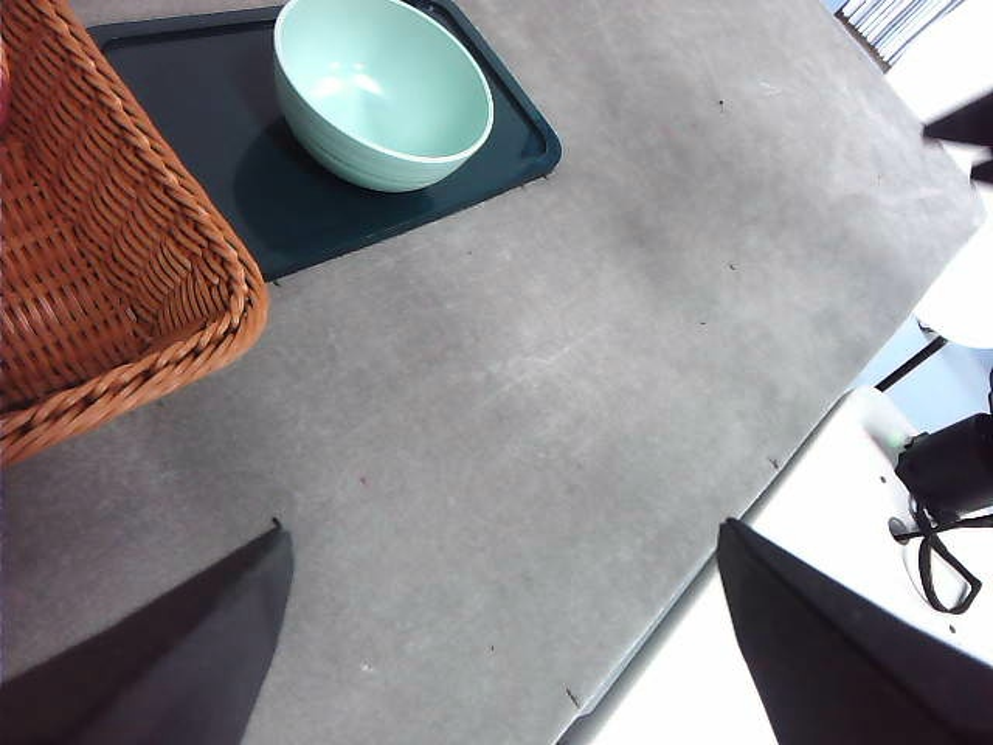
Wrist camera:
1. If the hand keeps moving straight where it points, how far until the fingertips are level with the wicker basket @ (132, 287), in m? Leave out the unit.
0.192
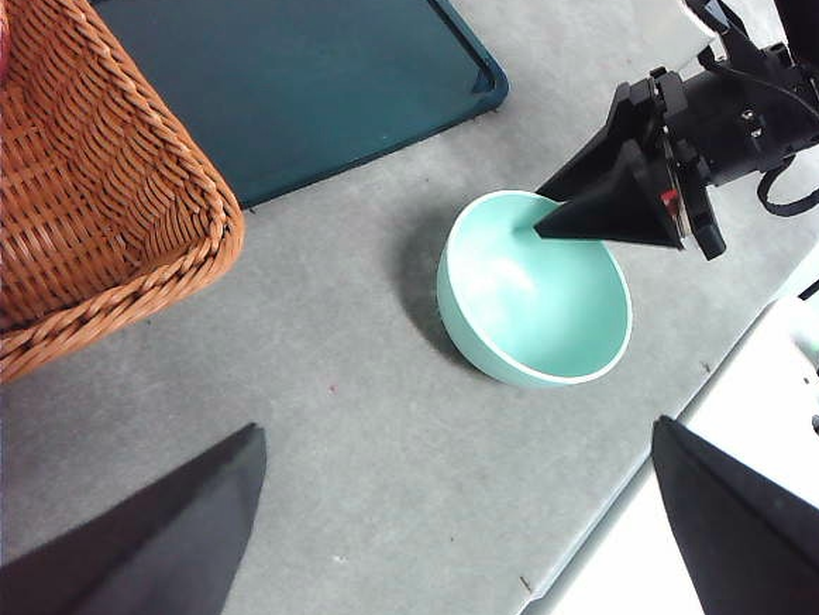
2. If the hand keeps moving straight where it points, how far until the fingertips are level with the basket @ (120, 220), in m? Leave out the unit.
0.193
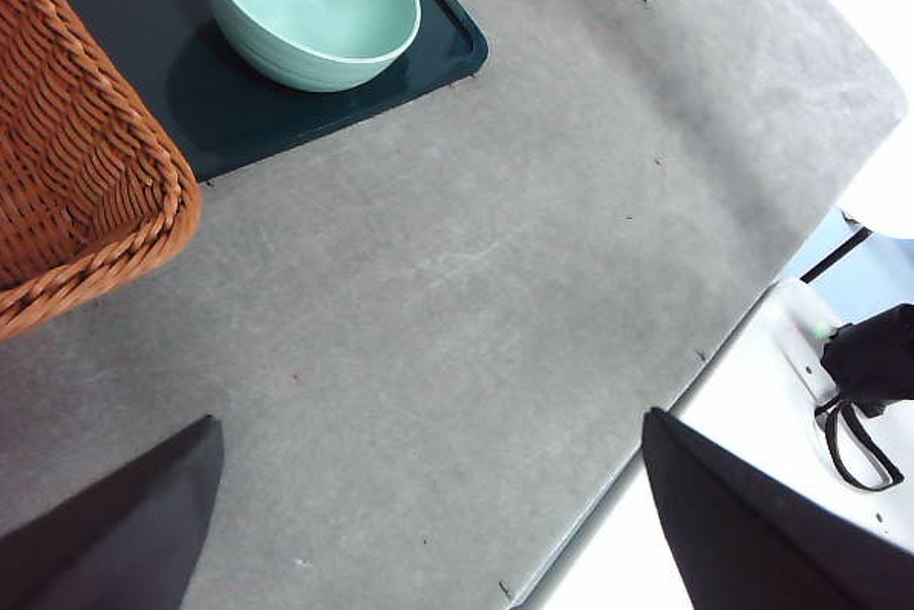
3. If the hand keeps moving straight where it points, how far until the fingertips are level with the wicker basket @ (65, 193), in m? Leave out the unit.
0.193
